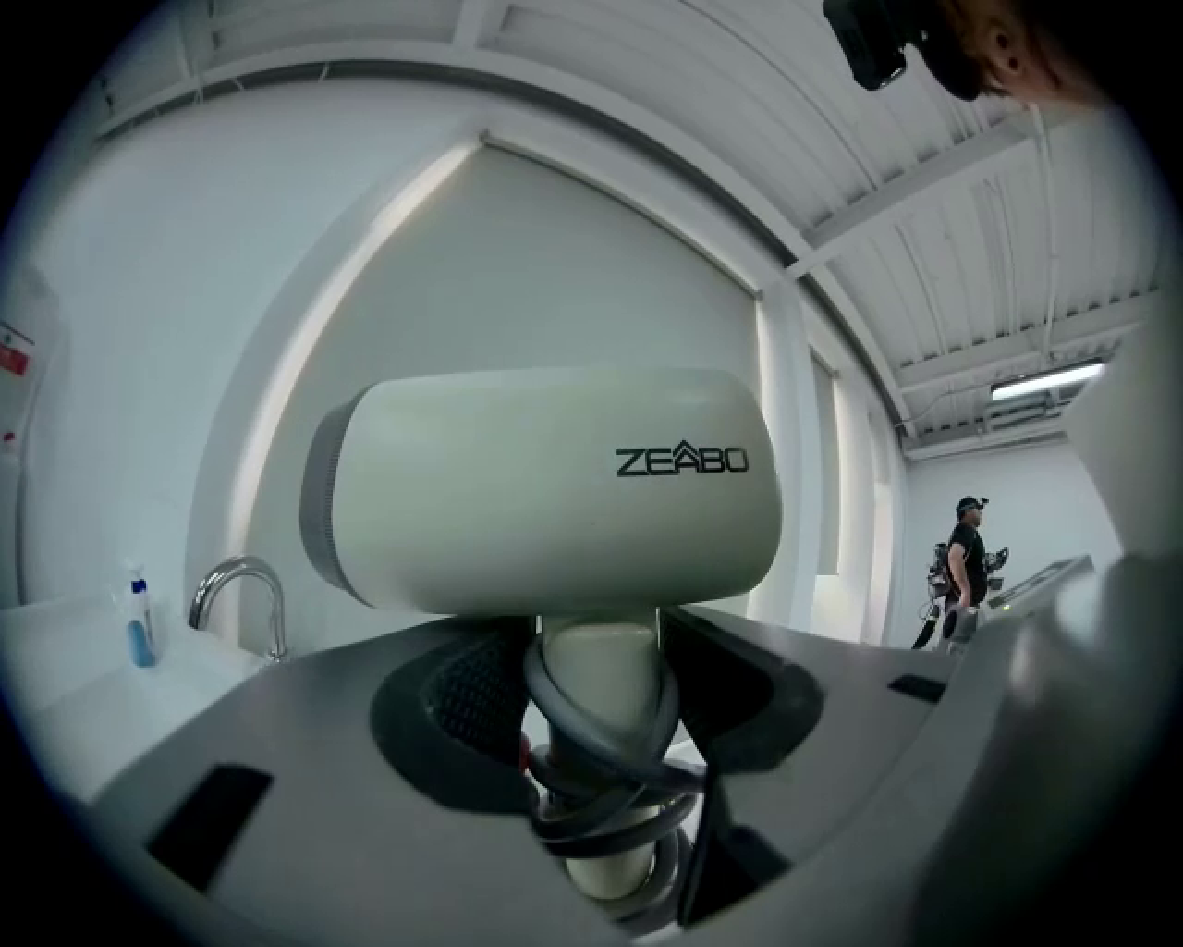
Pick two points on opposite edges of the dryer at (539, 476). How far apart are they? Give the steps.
True span ≈ 6.4 cm
Edges: (535, 368), (546, 612)
Span in pixels = √((546 - 535)² + (612 - 368)²) = 244 px
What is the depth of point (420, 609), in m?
0.067
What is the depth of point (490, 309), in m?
0.627
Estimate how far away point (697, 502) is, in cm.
6.2
